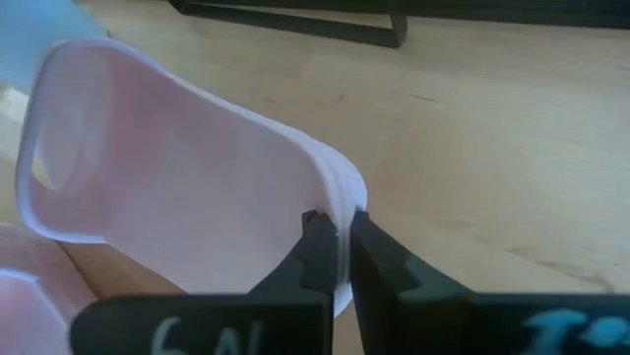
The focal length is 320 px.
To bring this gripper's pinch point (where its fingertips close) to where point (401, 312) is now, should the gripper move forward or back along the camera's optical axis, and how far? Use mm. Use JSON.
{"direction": "back", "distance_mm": 53}

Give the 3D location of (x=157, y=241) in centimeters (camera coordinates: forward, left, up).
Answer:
(16.4, 8.0, -3.3)

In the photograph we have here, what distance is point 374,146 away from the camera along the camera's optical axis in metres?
0.150

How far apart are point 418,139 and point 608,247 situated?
0.243 feet

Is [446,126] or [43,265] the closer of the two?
[446,126]

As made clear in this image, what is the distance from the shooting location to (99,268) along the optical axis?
186mm

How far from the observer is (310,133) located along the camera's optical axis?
0.168 metres

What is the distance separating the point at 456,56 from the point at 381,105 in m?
0.041

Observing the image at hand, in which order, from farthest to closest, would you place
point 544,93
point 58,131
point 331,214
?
point 58,131
point 544,93
point 331,214

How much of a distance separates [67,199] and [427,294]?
7.50 inches

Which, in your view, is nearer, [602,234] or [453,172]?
[602,234]

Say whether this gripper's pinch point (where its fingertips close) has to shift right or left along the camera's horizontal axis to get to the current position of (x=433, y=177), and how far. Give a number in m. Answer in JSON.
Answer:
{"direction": "right", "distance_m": 0.040}

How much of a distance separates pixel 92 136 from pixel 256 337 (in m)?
0.182

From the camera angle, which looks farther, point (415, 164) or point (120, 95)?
point (120, 95)

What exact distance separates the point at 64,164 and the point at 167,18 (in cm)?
17.1

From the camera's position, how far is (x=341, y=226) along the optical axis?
95mm

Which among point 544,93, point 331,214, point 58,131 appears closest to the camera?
point 331,214

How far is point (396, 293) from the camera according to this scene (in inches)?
2.31

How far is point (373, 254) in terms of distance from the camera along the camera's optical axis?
0.074 metres

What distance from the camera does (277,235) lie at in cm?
13.6

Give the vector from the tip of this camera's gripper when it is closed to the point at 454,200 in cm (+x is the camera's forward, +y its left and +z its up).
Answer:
(1.7, -4.6, 0.9)

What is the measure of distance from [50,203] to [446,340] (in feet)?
0.658

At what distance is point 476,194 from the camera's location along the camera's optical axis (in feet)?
0.406

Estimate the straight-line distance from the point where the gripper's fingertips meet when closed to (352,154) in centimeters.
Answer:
5.3

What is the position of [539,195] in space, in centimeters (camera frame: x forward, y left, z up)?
(11.5, -8.3, -0.7)

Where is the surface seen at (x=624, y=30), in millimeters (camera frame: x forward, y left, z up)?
(126, -124, 58)

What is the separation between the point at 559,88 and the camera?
0.127 m
